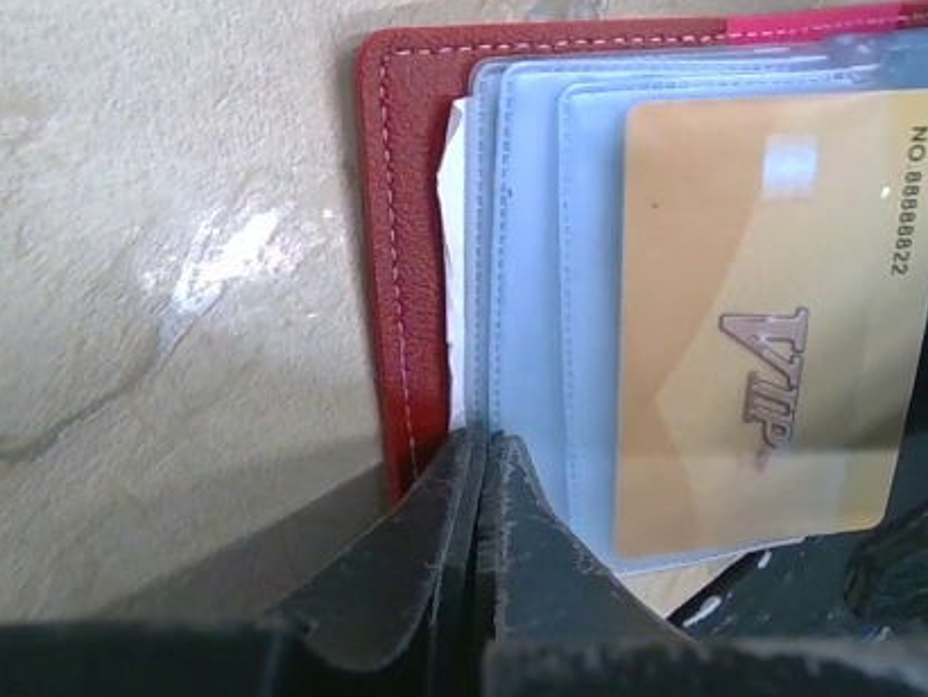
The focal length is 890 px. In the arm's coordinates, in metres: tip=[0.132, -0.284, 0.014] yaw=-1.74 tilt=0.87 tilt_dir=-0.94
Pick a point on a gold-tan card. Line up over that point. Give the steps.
Gold-tan card: at (782, 218)
Spot straight below the gripper: (465, 441)
Error right in the picture: about 0.036 m
Error up in the picture: about 0.041 m
Picture right, in the arm's axes = (cos(yaw), sin(yaw)) = (cos(-1.74), sin(-1.74)) = (-0.168, -0.986)
Picture up, in the arm's axes = (-sin(yaw), cos(yaw)) = (0.986, -0.168)
Move = error right * picture right + error up * picture up = 0.036 * (-0.168, -0.986) + 0.041 * (0.986, -0.168) = (0.034, -0.042) m
New position = tip + move = (0.132, -0.284) + (0.034, -0.042) = (0.166, -0.326) m
Distance to move = sqrt(0.034^2 + (-0.042)^2) = 0.054 m
Lined up before moving (within 0.02 m)? 0.054 >= 0.02, so no
